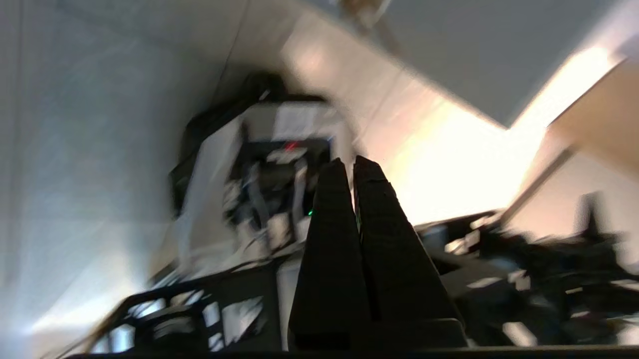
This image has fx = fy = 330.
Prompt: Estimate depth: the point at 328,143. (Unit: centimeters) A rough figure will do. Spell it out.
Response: ninety-two centimetres

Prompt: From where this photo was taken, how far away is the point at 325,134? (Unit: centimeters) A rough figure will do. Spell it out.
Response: eighty-seven centimetres

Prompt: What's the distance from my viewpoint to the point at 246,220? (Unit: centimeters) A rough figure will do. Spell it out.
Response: one hundred centimetres

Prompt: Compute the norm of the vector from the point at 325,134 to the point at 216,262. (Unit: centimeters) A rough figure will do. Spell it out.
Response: fifty-four centimetres

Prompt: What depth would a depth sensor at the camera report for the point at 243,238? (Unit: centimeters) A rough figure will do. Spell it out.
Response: one hundred four centimetres

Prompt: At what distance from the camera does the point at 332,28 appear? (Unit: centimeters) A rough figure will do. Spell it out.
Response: ninety-four centimetres

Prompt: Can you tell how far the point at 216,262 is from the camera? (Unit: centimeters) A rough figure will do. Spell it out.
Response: one hundred four centimetres

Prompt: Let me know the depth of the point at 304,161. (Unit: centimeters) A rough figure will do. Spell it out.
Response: ninety-five centimetres

